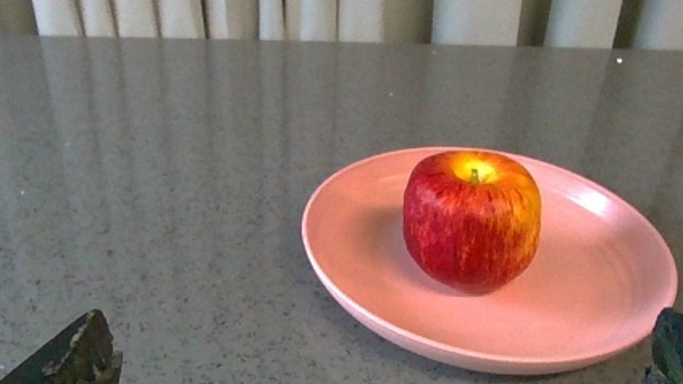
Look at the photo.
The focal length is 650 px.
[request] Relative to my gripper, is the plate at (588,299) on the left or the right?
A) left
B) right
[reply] B
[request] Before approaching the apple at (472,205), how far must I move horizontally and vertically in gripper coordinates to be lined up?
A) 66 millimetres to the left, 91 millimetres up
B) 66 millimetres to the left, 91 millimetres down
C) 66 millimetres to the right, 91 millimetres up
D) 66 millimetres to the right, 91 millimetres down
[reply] D
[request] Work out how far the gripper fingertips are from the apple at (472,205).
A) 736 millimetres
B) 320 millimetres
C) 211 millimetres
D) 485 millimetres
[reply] C
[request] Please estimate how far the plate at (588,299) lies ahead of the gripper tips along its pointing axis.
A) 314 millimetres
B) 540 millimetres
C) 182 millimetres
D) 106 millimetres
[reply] C
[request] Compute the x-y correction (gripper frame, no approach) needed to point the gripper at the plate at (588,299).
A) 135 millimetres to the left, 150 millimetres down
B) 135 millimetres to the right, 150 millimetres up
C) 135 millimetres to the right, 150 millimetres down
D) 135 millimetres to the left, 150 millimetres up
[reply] C
